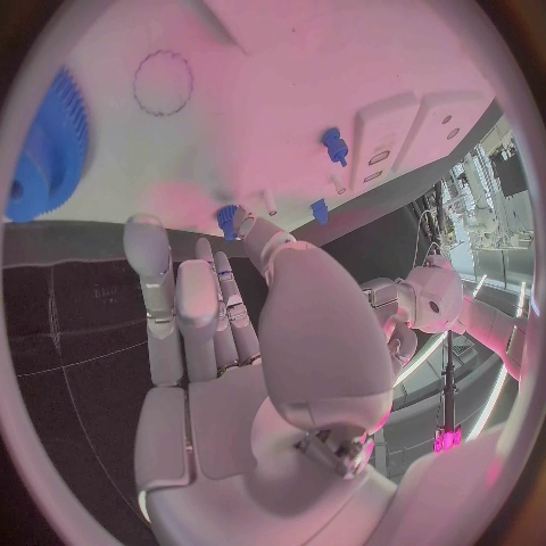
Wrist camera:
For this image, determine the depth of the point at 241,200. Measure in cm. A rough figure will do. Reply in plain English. 13 cm from the camera.
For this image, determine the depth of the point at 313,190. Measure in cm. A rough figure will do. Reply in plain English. 16 cm from the camera.
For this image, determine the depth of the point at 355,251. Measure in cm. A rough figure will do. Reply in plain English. 61 cm from the camera.
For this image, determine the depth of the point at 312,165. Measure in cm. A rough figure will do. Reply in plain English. 12 cm from the camera.
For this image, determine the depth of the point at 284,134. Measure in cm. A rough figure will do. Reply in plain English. 8 cm from the camera.
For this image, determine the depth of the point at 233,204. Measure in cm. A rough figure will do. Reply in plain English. 13 cm from the camera.
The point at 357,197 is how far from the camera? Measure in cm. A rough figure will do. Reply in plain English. It's roughly 22 cm from the lens.
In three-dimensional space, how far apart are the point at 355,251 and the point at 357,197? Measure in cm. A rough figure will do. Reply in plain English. Best guess: 46 cm.
